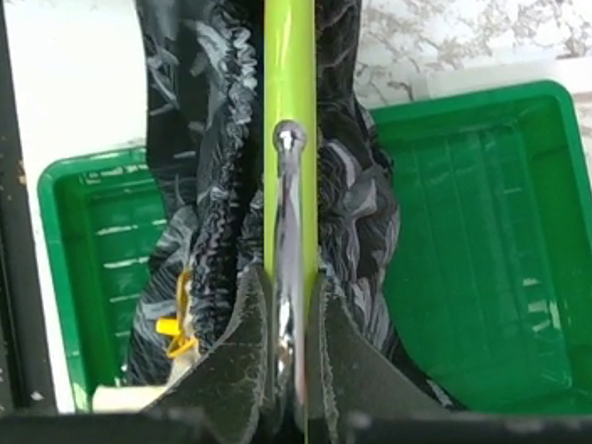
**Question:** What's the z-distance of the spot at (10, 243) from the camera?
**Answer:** 48.4 cm.

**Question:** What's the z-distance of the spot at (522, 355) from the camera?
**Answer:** 51.2 cm.

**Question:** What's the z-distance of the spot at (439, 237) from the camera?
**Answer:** 51.0 cm.

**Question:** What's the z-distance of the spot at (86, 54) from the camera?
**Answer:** 48.8 cm.

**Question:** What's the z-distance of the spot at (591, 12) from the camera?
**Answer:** 53.7 cm.

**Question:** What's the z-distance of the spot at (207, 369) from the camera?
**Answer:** 9.3 cm.

